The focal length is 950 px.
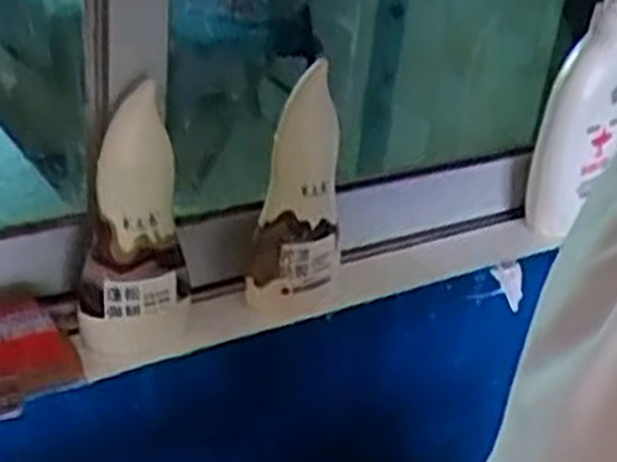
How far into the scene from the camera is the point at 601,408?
0.231 metres

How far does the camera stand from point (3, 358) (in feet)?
1.886

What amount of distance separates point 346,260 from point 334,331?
0.063m

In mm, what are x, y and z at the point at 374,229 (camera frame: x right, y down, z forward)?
(53, -1, 769)

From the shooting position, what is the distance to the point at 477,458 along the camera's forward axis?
906mm

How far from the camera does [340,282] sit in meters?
0.713

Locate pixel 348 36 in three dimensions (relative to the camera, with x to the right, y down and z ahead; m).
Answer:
(0.099, -0.488, 2.375)

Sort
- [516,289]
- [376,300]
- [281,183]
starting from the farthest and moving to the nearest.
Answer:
1. [516,289]
2. [376,300]
3. [281,183]

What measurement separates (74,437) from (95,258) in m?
0.124

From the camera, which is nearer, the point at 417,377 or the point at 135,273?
the point at 135,273

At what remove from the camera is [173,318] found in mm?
645

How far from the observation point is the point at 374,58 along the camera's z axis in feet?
8.125

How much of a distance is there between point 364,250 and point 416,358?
0.353 ft

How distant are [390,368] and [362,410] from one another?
42mm

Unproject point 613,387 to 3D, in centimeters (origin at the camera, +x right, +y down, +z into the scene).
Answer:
(7.3, 3.7, 22.8)

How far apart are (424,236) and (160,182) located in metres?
0.231

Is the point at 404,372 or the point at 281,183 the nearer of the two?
the point at 281,183

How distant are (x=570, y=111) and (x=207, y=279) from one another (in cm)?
32.7

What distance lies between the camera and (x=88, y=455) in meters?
0.640

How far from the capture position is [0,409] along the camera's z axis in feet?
1.895

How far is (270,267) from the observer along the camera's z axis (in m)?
0.667

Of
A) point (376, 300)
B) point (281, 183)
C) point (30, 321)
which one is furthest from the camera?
point (376, 300)

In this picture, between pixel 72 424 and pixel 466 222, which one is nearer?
pixel 72 424
